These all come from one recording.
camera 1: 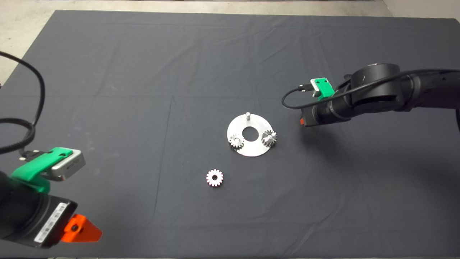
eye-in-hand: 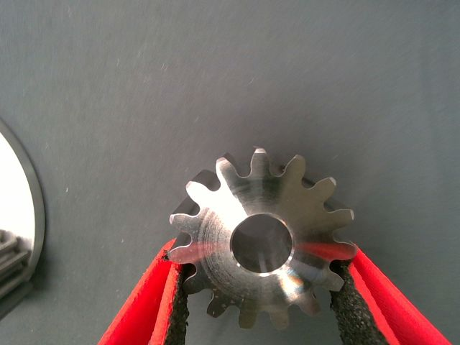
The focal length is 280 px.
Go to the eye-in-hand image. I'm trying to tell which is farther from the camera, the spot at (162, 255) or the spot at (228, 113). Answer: spot at (228, 113)
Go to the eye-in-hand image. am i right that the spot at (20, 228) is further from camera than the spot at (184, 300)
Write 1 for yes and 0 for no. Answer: 1
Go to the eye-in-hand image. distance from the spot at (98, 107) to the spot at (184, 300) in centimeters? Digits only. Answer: 10.5
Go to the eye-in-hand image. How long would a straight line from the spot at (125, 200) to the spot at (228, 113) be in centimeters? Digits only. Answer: 7.0
